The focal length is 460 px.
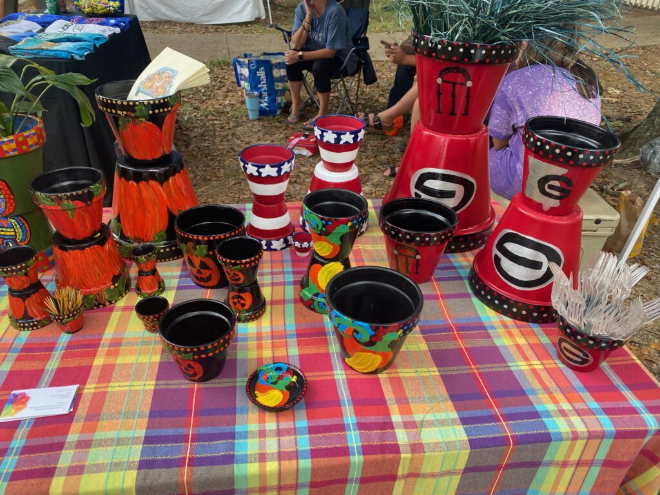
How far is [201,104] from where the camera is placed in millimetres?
3842

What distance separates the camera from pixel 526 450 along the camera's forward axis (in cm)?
68

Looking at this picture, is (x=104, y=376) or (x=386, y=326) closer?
(x=386, y=326)

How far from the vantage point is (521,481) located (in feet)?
2.33

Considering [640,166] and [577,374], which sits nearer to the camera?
[577,374]

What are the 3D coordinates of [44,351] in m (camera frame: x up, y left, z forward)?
(-0.18, 0.48, 0.78)

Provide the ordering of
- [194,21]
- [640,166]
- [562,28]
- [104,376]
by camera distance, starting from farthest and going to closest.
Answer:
[194,21] → [640,166] → [562,28] → [104,376]

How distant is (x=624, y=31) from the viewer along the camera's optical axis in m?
0.83

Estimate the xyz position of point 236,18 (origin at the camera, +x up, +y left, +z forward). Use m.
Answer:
(3.04, 1.23, 6.16)

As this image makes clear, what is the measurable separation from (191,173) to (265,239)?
2.00m

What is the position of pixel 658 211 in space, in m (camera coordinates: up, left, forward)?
(0.20, -1.82, 2.57)

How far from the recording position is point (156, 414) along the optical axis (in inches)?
26.8

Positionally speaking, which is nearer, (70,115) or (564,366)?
(564,366)

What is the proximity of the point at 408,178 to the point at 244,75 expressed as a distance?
280 cm

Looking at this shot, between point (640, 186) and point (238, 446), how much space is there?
2950 millimetres

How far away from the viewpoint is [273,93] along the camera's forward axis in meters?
3.59

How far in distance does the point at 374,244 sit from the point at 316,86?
2.62m

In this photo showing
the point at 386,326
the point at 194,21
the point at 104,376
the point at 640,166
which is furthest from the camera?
the point at 194,21

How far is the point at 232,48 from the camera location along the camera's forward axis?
5.30m

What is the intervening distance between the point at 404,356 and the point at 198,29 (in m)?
6.19

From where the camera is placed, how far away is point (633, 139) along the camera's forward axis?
3041 mm

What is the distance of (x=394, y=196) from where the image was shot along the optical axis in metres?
1.08

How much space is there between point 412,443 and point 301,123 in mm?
3174
